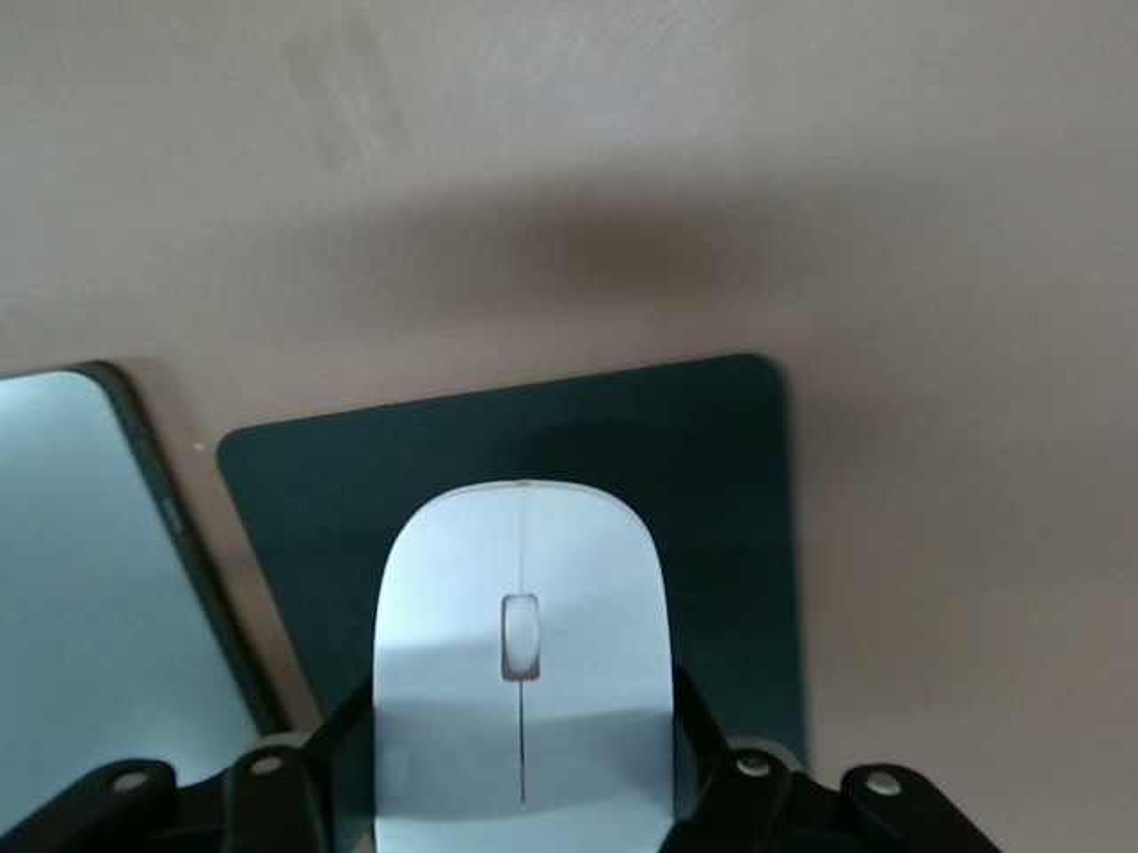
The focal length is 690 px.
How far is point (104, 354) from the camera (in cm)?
19.2
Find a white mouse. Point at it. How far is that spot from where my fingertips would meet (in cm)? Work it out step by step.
Where the fingertips would meet: pixel (531, 694), depth ≈ 16.4 cm
White mouse: pixel (523, 688), depth ≈ 13.1 cm
Ahead = object depth - fingertip depth = 13.1 - 16.4 = -3.3 cm
Right of the fingertips ≈ 0.1 cm
Down from the fingertips ≈ -1.4 cm
Distance = √(ahead² + right² + down²) = √((-3.3)² + 0.1² + (-1.4)²) = 3.6 cm
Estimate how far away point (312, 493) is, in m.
0.206
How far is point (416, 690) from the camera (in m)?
0.130
